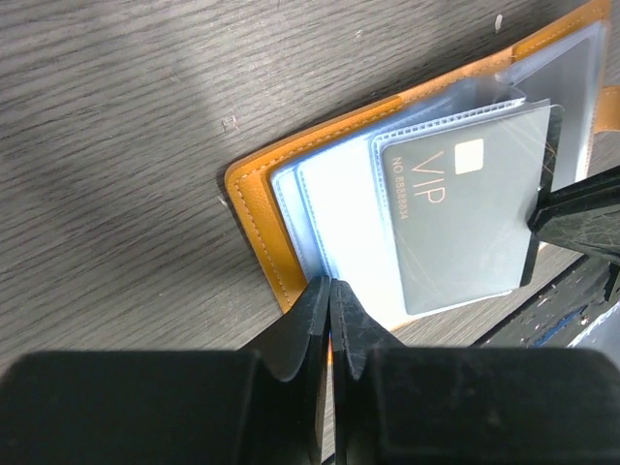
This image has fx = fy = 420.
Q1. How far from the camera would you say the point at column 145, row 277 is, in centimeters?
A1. 12 centimeters from the camera.

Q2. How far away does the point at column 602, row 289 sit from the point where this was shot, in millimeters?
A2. 343 millimeters from the camera.

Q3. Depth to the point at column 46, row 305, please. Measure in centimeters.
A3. Looks like 11 centimeters.

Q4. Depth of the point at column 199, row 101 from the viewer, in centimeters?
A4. Looks like 10 centimeters.

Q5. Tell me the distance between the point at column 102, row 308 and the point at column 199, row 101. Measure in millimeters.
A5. Straight line: 62 millimeters.

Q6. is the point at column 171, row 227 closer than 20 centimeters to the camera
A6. Yes.

